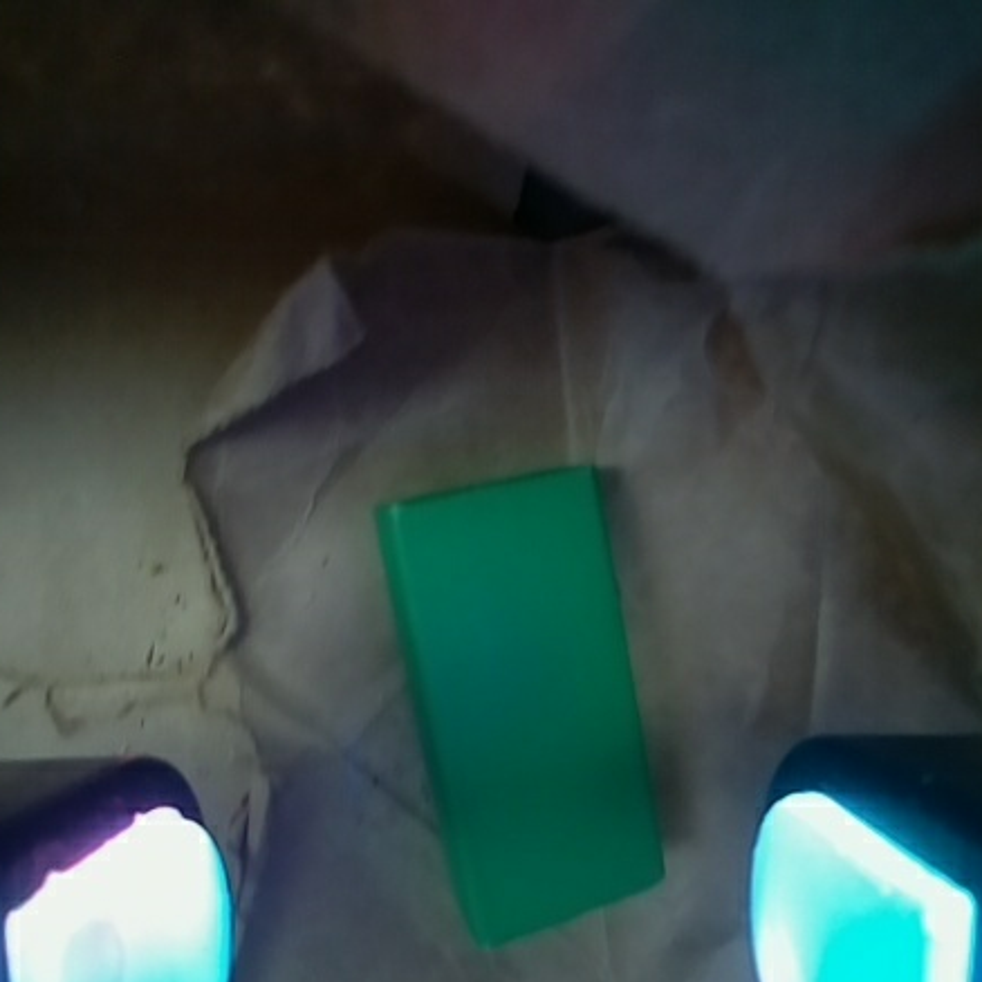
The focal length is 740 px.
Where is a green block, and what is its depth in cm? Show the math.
Pixel: (501, 566)
Endpoints: (483, 484), (570, 917)
Span in the image = sqrt((570 - 483)^2 + (917 - 484)^2) = 442 px
Physical span: about 6.0 cm
Depth = focal length * physical span / span in the image = 740 * 6.0 / 442 = 10.0 cm
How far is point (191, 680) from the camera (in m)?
0.107
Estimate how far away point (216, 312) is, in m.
0.112
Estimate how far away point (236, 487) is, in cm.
10.9
